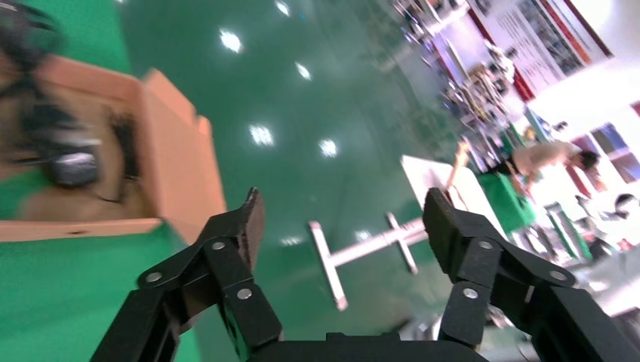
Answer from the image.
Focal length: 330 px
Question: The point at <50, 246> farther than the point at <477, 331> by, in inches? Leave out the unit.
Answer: 11.5

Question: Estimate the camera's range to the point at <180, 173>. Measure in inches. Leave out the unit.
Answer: 21.4

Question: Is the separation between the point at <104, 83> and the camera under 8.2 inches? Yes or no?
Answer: no

